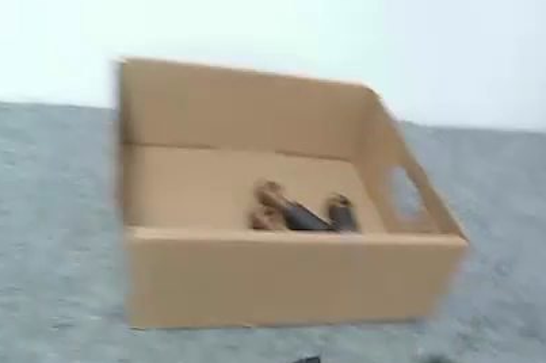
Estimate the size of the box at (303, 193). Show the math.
Actual size ≈ 20.5 cm
Edge pixels: (119, 193), (435, 193)
Size in the image = 435 − 119 = 316 px
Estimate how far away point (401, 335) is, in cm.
38.4
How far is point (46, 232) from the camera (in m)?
0.366
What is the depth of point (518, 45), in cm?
59.4
